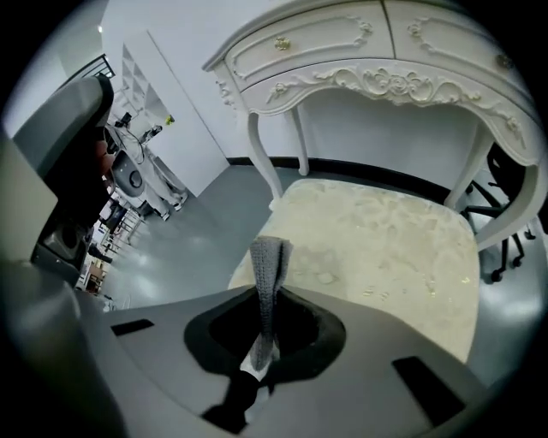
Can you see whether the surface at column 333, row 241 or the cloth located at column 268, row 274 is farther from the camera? surface at column 333, row 241
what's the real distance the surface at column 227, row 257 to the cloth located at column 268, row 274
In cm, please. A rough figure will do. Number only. 78
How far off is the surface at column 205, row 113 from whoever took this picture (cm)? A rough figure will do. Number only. 95
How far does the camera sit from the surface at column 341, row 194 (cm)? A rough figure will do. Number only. 18
